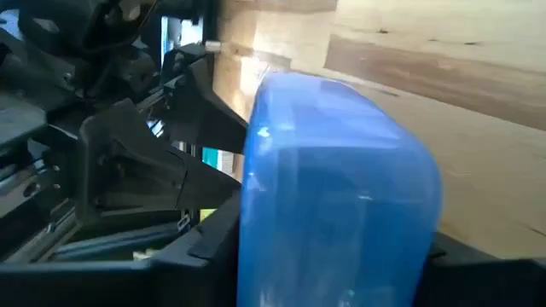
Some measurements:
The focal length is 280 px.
How far off is point (x=328, y=130) from whoever took this picture?
Answer:
2.6 inches.
Guess how far point (x=155, y=205) is from the lens.
Answer:
5.8 inches.
Next: point (x=479, y=65) or point (x=161, y=151), which is closer to the camera?
Answer:
Point (x=479, y=65).
Check if point (x=88, y=84) is closer to camera than point (x=348, y=112). Return a boolean.
Answer:
False
